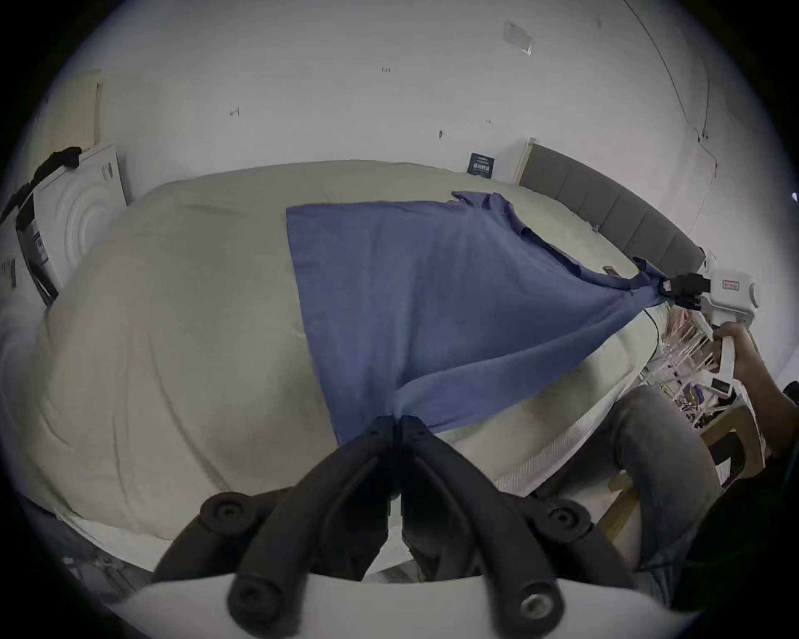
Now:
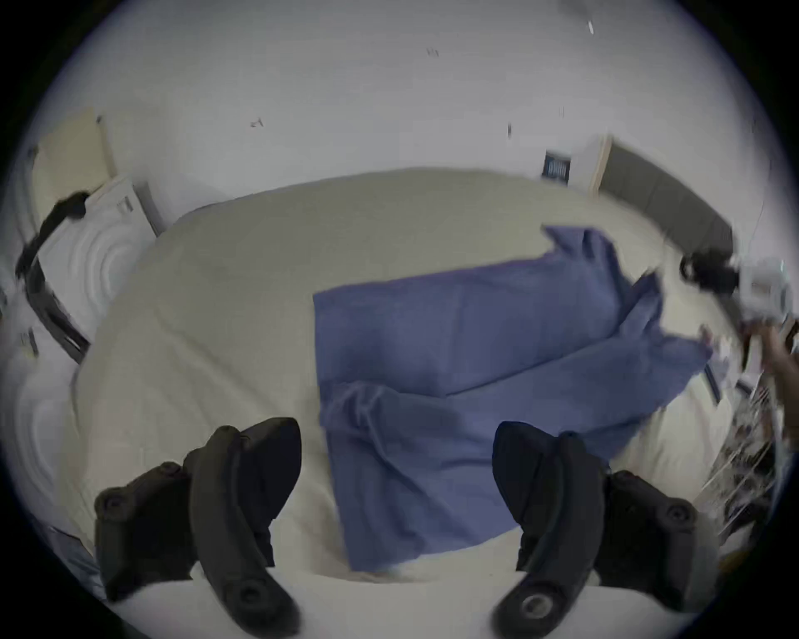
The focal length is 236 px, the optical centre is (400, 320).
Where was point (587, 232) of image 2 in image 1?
[488, 195]
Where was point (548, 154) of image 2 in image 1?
[473, 156]
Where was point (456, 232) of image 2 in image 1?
[385, 190]
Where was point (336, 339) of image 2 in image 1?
[301, 227]
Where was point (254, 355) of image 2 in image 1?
[242, 236]
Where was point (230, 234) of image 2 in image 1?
[209, 191]
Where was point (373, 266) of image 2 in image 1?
[325, 201]
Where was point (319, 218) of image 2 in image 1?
[284, 181]
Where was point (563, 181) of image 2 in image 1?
[486, 176]
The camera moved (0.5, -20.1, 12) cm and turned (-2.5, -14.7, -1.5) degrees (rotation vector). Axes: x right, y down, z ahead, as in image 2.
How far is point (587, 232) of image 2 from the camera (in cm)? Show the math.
In image 1: (488, 195)
Lens distortion: too large to triangulate
Depth by eye ≈ 40.2 cm
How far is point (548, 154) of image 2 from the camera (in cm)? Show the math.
In image 1: (473, 156)
Lens distortion: too large to triangulate
Depth by eye ≈ 76.3 cm
